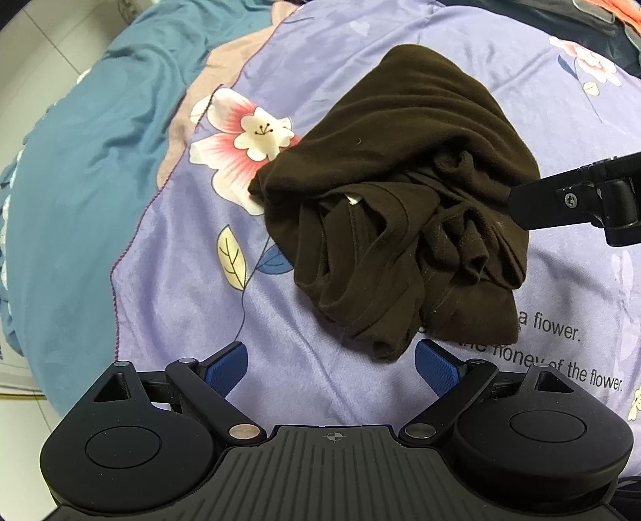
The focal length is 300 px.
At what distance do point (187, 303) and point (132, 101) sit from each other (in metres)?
0.304

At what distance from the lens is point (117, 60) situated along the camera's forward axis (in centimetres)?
33.0

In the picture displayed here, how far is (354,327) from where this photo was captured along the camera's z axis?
0.608ft

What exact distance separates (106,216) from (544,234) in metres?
0.414

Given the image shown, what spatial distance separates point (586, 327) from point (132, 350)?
1.267ft

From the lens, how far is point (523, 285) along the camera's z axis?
20.4 cm

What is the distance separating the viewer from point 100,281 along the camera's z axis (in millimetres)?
224

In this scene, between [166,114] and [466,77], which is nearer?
[466,77]

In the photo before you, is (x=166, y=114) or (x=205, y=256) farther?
(x=166, y=114)

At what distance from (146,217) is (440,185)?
25.9 centimetres

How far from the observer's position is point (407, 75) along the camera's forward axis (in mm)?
198

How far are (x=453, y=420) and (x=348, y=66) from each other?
39.1cm

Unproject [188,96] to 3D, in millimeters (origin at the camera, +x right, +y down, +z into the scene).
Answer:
(-188, -232, 319)

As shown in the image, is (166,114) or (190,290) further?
(166,114)

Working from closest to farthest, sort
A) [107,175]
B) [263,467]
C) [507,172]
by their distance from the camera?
[263,467] < [507,172] < [107,175]

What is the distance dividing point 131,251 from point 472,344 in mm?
292

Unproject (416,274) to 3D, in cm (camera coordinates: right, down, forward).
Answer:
(5.5, 0.2, 18.7)

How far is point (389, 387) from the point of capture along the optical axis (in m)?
0.197

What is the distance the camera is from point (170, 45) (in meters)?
0.333

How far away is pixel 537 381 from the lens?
7.5 cm

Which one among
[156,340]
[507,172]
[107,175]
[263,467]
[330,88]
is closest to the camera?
[263,467]

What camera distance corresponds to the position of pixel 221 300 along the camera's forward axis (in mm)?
228

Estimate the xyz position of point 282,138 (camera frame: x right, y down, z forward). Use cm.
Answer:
(-4.5, -12.6, 26.4)
